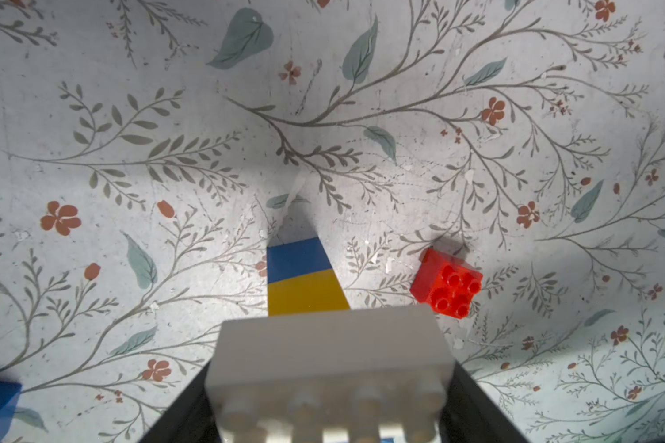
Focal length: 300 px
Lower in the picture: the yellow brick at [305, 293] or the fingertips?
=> the fingertips
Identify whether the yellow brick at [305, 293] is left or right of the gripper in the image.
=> left
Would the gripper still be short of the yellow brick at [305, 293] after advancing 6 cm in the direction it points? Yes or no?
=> no
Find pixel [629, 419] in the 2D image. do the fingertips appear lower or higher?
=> higher
